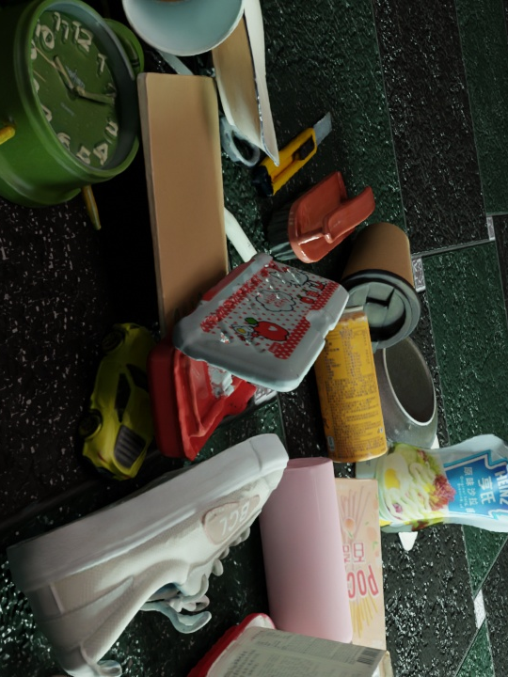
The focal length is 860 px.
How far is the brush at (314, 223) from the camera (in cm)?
81.2
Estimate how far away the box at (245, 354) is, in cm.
57.9
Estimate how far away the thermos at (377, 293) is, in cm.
90.9
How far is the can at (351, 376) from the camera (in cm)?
83.1
